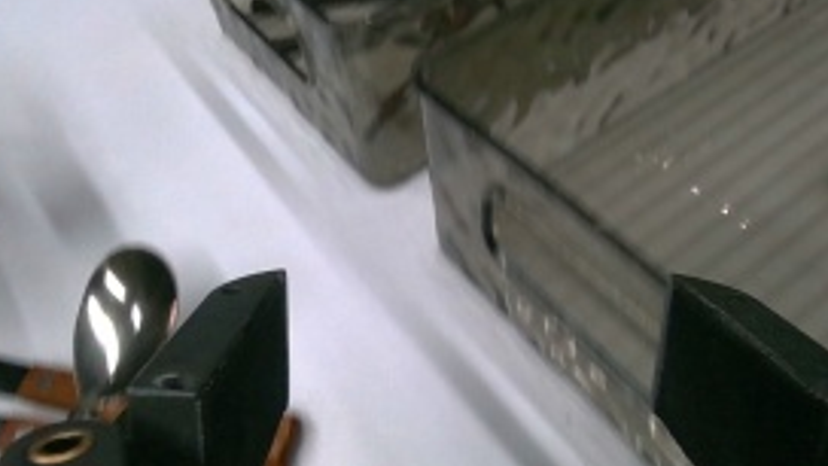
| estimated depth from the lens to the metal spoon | 20.7 centimeters |
